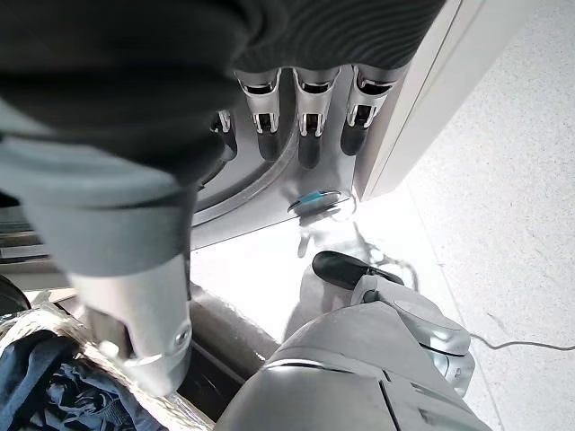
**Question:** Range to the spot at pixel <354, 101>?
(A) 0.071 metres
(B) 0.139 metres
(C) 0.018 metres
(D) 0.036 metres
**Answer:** (B) 0.139 metres

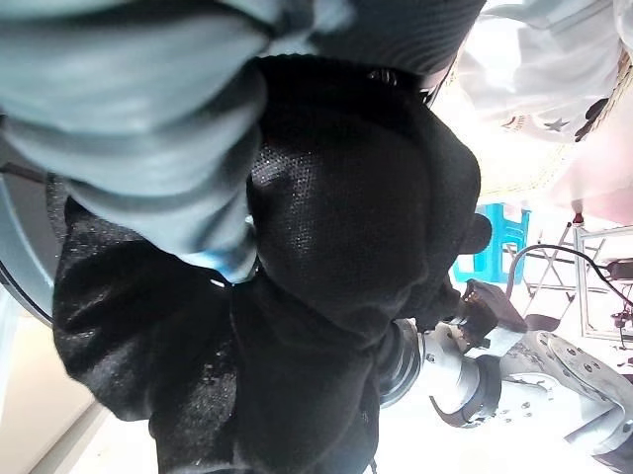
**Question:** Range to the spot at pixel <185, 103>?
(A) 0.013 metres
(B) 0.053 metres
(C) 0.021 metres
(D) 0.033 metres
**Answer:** (B) 0.053 metres

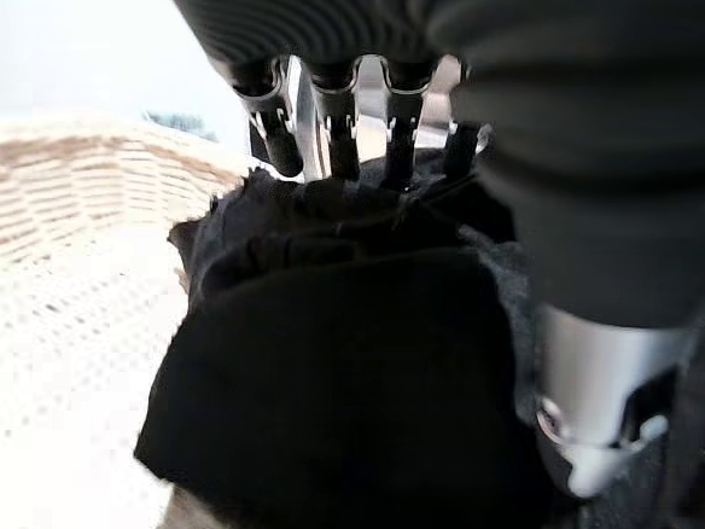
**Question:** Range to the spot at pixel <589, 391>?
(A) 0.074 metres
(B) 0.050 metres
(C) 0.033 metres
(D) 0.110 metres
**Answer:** (A) 0.074 metres

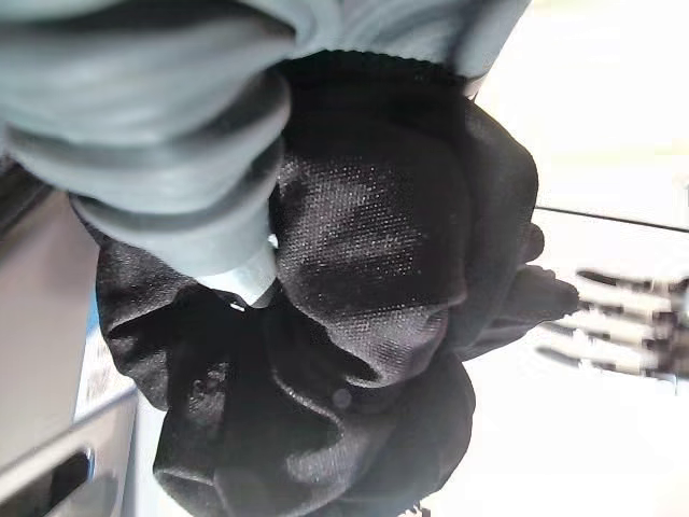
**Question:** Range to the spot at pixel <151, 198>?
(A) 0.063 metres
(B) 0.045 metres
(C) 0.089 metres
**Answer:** (A) 0.063 metres

